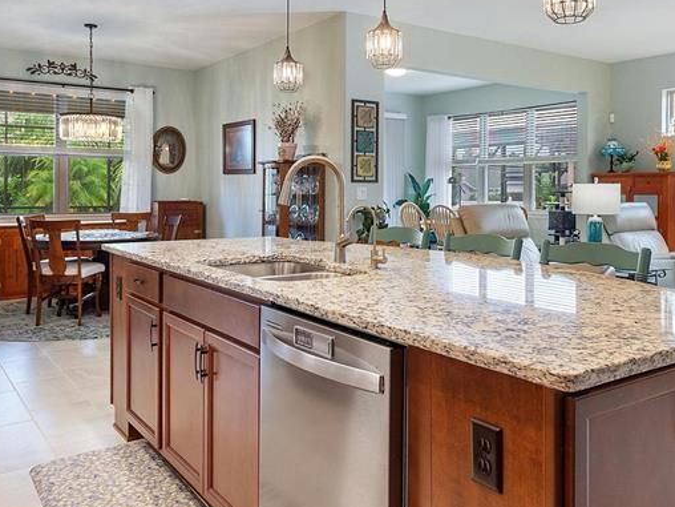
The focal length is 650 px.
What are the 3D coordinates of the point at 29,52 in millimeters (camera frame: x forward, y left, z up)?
(7170, 3453, 2268)

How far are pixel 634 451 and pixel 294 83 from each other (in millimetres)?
3184

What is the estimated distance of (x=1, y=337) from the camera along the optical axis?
16.7ft

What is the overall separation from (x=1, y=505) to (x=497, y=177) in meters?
7.94

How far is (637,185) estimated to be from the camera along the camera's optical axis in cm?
722

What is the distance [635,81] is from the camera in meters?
7.45

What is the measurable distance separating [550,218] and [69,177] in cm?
562

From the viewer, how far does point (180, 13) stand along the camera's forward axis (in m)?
5.61

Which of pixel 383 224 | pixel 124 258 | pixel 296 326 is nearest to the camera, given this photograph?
pixel 296 326

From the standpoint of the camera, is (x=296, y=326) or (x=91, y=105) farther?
(x=91, y=105)

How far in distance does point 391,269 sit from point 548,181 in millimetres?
6859

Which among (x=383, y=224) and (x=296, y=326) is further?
(x=383, y=224)

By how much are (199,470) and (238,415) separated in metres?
0.43

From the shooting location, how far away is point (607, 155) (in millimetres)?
7590

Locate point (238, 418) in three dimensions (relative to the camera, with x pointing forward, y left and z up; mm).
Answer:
(2076, 303, -496)

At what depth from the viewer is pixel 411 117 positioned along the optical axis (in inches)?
406

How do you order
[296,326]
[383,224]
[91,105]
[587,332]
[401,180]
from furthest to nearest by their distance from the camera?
[401,180] > [91,105] > [383,224] > [296,326] > [587,332]

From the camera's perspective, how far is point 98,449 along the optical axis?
304 cm

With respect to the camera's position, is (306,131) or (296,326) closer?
(296,326)

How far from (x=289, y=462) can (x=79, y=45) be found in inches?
256

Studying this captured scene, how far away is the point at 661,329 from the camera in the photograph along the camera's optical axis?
1429 mm

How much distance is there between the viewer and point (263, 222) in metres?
6.58

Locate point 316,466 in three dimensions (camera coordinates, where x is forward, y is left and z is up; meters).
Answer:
(1.69, 0.05, -0.52)
